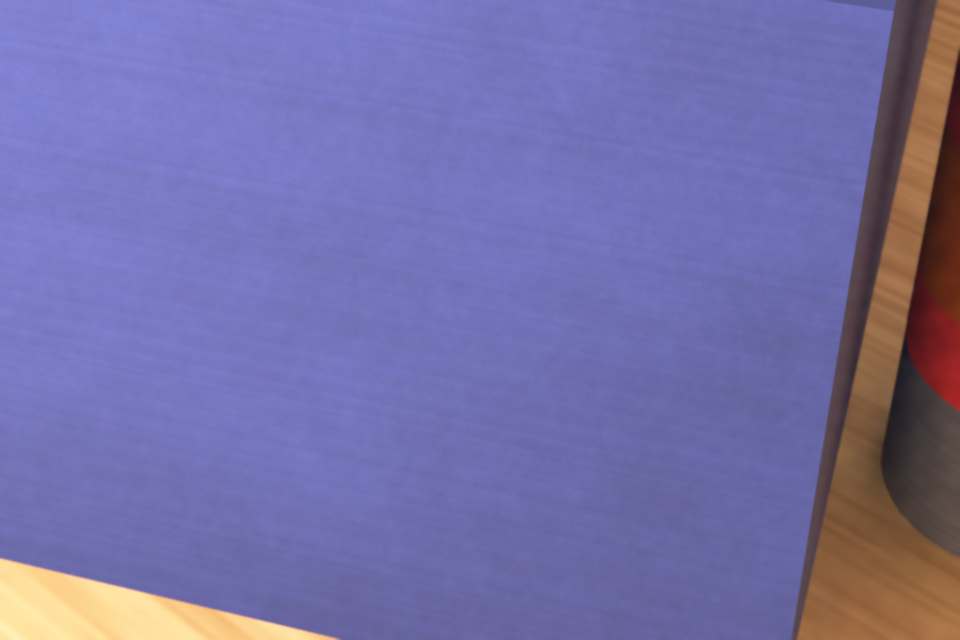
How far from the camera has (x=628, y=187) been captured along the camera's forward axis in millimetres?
292

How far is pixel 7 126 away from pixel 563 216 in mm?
100

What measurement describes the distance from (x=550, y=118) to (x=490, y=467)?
81 millimetres

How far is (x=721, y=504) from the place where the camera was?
0.33 meters

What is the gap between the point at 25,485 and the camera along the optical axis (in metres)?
0.39

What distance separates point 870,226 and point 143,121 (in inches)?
5.26

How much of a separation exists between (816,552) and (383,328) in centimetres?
13.1

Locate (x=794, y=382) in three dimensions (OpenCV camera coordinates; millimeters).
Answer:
(52, 10, 308)

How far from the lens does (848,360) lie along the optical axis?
1.214ft

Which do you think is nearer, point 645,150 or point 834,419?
point 645,150

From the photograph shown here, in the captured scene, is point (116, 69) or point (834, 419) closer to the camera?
point (116, 69)

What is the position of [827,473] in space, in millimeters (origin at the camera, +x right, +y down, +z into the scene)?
(71, 31, 377)

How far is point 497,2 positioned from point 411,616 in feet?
0.49

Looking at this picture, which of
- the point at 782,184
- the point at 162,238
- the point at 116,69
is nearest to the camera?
the point at 782,184

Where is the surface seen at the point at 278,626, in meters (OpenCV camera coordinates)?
(-0.043, 0.065, 0.394)

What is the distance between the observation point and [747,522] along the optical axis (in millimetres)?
333

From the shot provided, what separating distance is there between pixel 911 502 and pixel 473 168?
6.38 inches

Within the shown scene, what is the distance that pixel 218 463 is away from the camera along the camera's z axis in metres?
0.37

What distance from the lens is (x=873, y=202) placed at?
0.33 metres

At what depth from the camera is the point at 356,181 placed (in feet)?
1.01

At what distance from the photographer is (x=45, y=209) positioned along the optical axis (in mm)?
334

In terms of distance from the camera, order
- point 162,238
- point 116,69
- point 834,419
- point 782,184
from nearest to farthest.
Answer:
1. point 782,184
2. point 116,69
3. point 162,238
4. point 834,419
